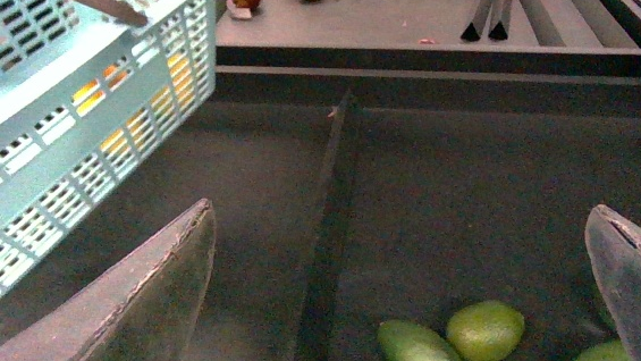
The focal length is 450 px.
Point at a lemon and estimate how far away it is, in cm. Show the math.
Pixel: (485, 330)
Endpoints: (461, 355), (509, 307)
Apparent size = √((509 − 461)² + (355 − 307)²) = 68 px
Real size ≈ 7.1 cm
Distance = focal length × real size ÷ apparent size = 450 × 7.1 ÷ 68 = 47.0 cm
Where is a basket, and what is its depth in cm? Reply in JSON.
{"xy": [109, 109], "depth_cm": 35.6}
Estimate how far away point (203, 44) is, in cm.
43.4
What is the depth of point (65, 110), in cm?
31.4
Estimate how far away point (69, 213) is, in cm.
37.0
